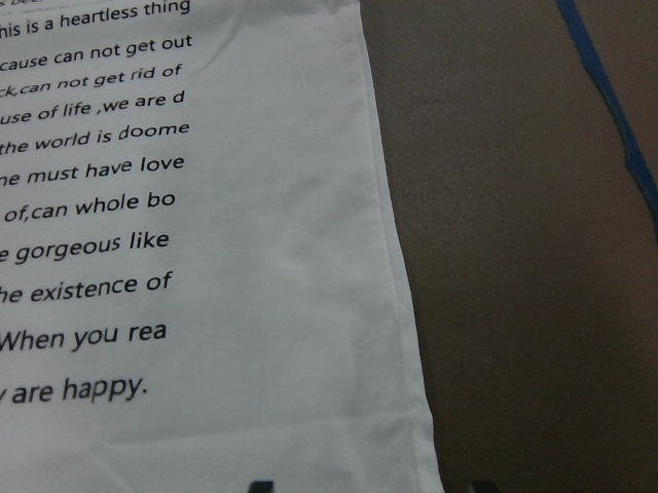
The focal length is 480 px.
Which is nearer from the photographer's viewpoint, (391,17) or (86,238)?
(86,238)

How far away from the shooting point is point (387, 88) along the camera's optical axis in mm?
259

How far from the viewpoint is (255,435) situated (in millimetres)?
183

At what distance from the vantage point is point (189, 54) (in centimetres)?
28.3

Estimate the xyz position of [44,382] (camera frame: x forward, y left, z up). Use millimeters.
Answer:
(200, 120, -58)

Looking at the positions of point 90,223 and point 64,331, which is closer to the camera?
point 64,331

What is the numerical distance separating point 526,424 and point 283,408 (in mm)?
93

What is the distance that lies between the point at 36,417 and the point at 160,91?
7.01 inches

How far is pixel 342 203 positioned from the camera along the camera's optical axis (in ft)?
0.743

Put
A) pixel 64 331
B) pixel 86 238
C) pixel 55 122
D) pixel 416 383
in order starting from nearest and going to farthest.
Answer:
pixel 416 383
pixel 64 331
pixel 86 238
pixel 55 122

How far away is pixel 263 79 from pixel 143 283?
0.132m

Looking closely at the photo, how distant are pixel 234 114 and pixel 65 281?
12.0cm

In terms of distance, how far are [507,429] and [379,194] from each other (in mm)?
114

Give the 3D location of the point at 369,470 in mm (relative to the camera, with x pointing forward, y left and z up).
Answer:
(174, -14, -83)

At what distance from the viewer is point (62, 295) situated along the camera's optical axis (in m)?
0.218

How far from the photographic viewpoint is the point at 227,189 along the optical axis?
23.7cm

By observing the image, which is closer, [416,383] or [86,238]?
[416,383]

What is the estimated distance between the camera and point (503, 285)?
20.3 centimetres

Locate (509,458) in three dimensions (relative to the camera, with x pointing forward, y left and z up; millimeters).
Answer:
(174, -66, -78)

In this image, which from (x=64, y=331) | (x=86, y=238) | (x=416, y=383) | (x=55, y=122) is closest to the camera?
(x=416, y=383)

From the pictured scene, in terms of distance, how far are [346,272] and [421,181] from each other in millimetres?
60

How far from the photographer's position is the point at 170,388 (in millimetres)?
195

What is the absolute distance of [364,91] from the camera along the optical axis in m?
0.256
